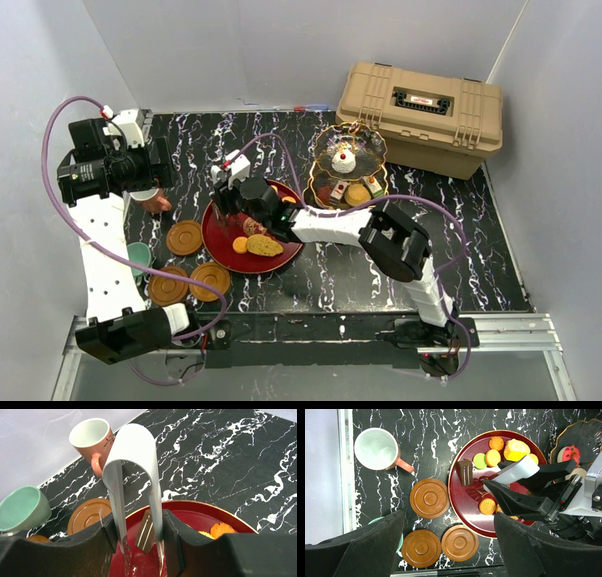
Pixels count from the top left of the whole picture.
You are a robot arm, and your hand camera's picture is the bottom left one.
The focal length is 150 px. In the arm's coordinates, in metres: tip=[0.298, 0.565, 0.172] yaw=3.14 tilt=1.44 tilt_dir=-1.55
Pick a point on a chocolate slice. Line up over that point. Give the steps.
Chocolate slice: at (145, 532)
Going straight down, the gripper lands at: (158, 546)
Error right in the picture: about -0.018 m
Error up in the picture: about 0.018 m
Picture right, in the arm's axes = (cos(yaw), sin(yaw)) = (cos(3.14), sin(3.14)) = (-1.000, 0.002)
Picture up, in the arm's axes = (-sin(yaw), cos(yaw)) = (-0.002, -1.000)
Move = error right * picture right + error up * picture up = -0.018 * (-1.000, 0.002) + 0.018 * (-0.002, -1.000) = (0.018, -0.018) m
Target = tip + move = (0.298, 0.565) + (0.018, -0.018) = (0.316, 0.547) m
Length of the move = sqrt(0.018^2 + (-0.018)^2) = 0.025 m
Lined up to begin with (within 0.02 m)? 0.025 >= 0.02, so no
